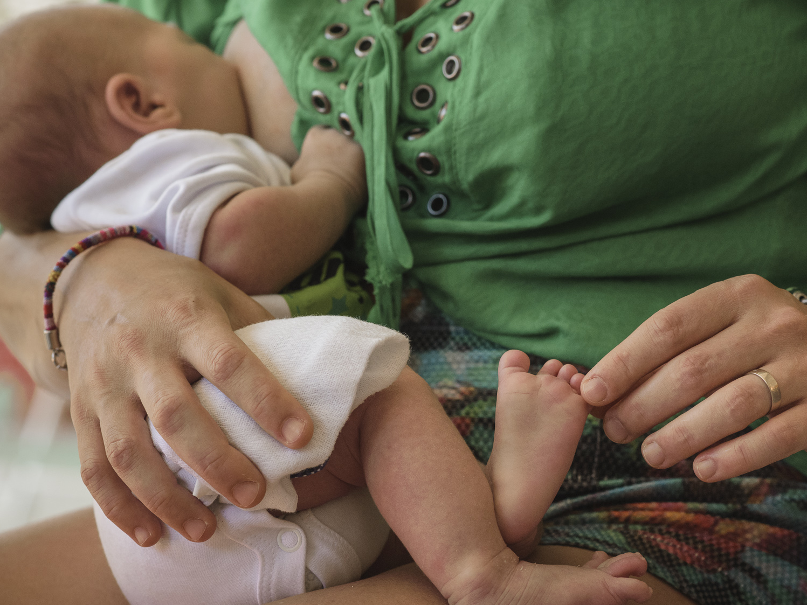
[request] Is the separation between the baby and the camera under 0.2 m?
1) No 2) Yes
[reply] 1) No
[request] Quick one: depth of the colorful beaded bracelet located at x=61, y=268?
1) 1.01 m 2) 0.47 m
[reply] 2) 0.47 m
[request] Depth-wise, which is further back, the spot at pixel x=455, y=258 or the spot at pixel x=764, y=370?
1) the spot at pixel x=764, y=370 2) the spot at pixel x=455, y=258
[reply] 2) the spot at pixel x=455, y=258
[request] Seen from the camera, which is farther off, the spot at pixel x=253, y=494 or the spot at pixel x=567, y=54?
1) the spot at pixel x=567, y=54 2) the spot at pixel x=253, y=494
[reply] 1) the spot at pixel x=567, y=54
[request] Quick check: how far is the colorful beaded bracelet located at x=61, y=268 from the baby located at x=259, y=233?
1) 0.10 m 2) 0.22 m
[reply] 1) 0.10 m
